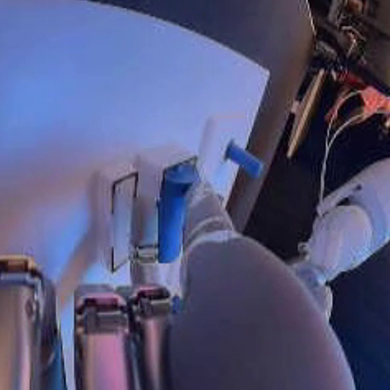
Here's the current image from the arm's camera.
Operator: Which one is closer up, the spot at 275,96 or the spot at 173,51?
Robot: The spot at 173,51
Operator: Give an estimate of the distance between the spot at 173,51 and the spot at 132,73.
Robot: 3.4 cm
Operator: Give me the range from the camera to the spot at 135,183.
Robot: 12.5 cm
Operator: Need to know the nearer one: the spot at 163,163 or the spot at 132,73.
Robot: The spot at 132,73
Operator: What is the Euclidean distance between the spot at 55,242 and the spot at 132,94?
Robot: 7.4 cm
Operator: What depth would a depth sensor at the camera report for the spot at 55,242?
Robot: 10.0 cm
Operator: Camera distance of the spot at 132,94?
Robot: 11.5 cm
